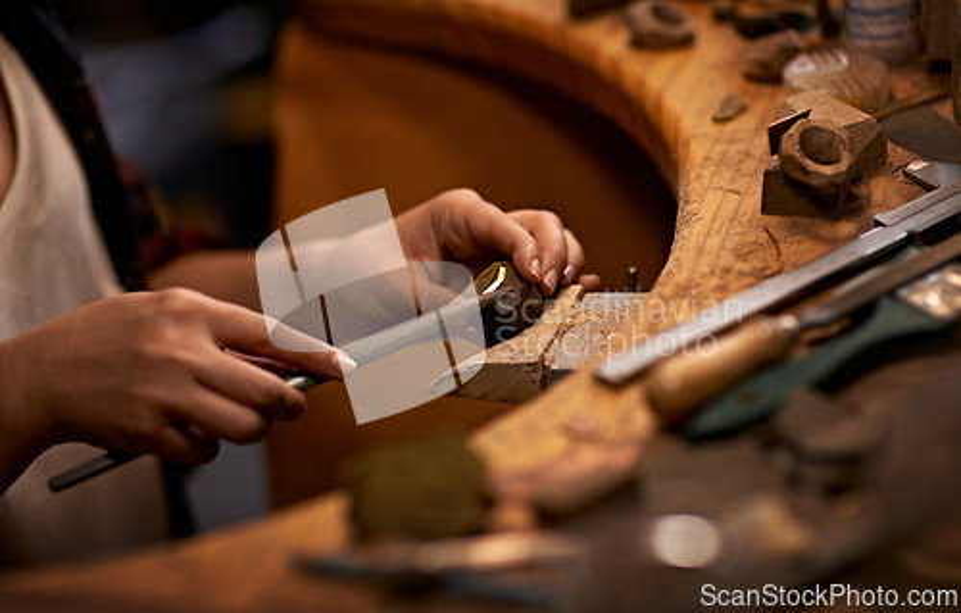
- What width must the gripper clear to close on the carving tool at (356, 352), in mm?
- 12 mm
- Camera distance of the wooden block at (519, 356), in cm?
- 68.8 cm
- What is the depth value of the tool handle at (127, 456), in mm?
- 667 mm
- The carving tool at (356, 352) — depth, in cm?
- 69.1 cm
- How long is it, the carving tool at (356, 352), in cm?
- 25.5 cm
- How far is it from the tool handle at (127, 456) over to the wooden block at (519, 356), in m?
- 0.197 m
